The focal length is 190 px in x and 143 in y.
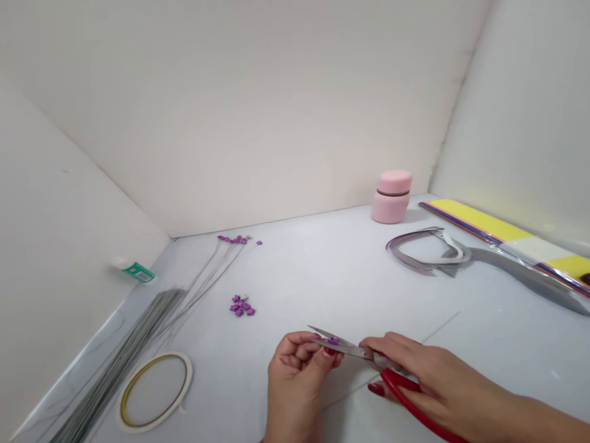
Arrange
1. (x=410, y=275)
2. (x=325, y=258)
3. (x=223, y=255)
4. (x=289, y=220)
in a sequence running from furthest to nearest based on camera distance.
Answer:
(x=289, y=220) → (x=223, y=255) → (x=325, y=258) → (x=410, y=275)

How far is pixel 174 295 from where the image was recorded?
0.377 metres

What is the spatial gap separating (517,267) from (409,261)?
0.592ft

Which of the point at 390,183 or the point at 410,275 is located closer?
the point at 410,275

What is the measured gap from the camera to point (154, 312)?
34.7cm

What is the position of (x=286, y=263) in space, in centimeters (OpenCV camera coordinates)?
(-1.9, 12.3, 42.0)

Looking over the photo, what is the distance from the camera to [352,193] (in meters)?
0.623

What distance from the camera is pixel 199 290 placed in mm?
383

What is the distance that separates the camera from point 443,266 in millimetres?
364

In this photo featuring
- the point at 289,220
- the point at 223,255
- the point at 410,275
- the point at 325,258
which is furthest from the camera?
the point at 289,220

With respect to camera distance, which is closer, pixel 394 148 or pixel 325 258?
pixel 325 258

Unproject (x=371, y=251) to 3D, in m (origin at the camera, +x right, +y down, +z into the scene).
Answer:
(0.166, 0.087, 0.422)

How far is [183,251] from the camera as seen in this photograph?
50.3 cm

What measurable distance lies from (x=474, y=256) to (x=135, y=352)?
2.068 feet

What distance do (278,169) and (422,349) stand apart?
23.27 inches

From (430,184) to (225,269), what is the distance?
0.677 m

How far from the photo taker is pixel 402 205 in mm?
483

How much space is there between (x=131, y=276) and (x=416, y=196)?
812mm

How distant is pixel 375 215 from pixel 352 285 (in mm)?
258

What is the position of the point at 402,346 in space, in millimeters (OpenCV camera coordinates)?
(117, 180, 211)

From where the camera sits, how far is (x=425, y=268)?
1.132 ft

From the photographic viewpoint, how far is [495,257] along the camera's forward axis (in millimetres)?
377
